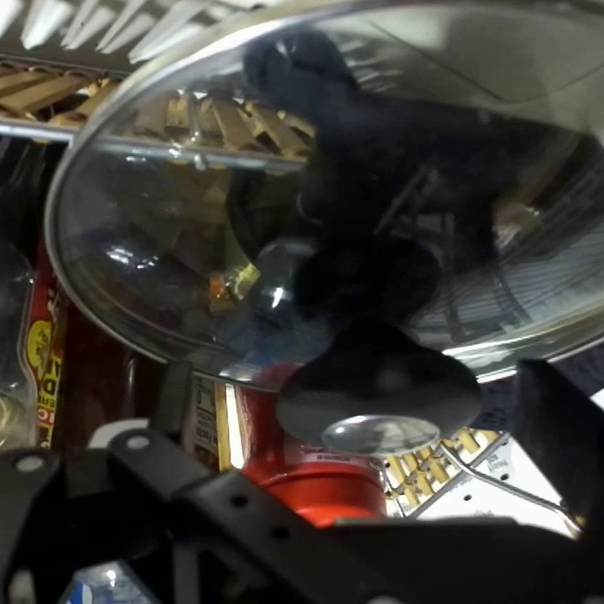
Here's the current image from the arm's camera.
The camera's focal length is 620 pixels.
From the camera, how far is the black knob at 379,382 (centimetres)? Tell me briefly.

The black knob at 379,382 sits 14.9 cm from the camera.

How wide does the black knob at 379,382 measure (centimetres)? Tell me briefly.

The breadth of the black knob at 379,382 is about 4.0 cm.

